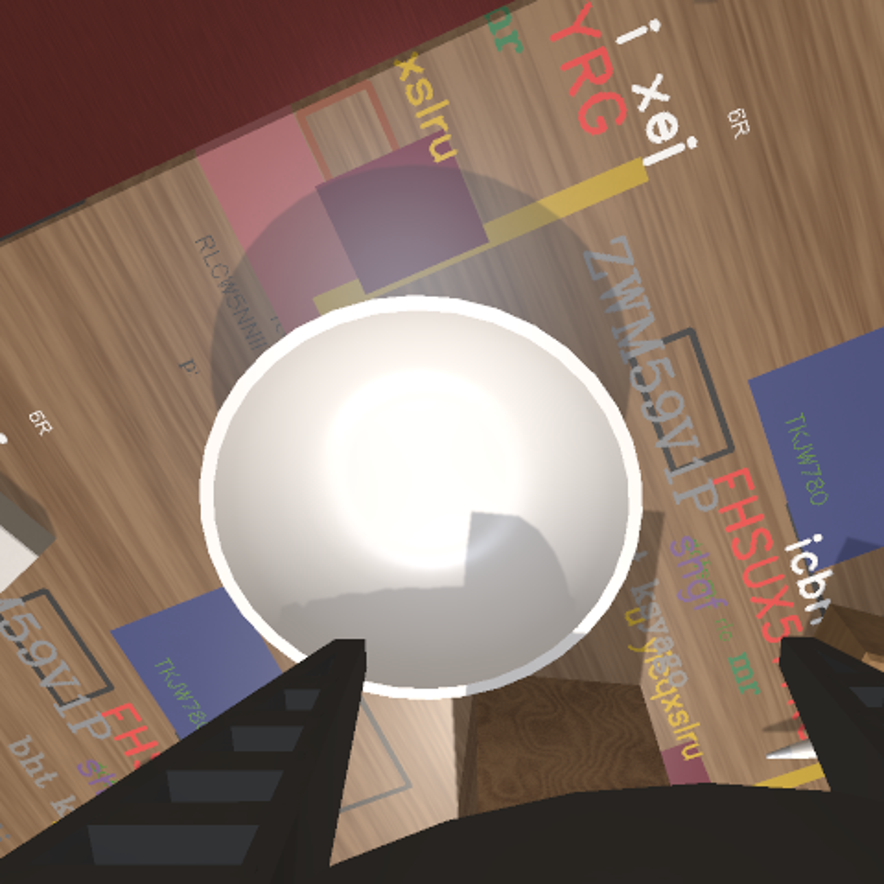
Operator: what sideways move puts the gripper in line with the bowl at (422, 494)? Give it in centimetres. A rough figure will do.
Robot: 3 centimetres to the left
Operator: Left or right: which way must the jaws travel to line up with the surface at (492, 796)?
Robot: left
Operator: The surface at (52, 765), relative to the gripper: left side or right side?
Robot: left
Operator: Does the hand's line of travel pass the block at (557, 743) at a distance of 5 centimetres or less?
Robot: no
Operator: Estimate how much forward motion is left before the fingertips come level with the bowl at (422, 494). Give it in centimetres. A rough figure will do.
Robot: ~10 centimetres
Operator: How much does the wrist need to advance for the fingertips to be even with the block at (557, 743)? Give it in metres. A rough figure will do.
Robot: ~0.08 metres
